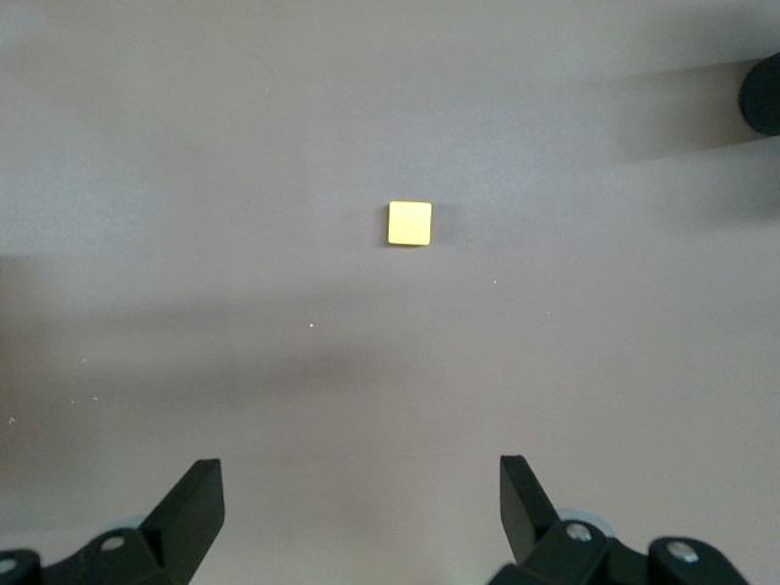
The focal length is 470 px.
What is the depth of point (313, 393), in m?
0.637
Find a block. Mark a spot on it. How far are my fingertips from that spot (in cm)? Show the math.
Where the fingertips would meet: at (361, 466), depth ≈ 16.4 cm
Block: at (410, 224), depth ≈ 55.7 cm
Ahead = object depth - fingertip depth = 55.7 - 16.4 = 39.3 cm
Right of the fingertips ≈ 3.1 cm
Down from the fingertips ≈ -14.2 cm
Distance = √(ahead² + right² + down²) = √(39.3² + 3.1² + (-14.2)²) = 41.9 cm
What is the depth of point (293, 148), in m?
0.590
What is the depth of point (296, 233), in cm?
60.6
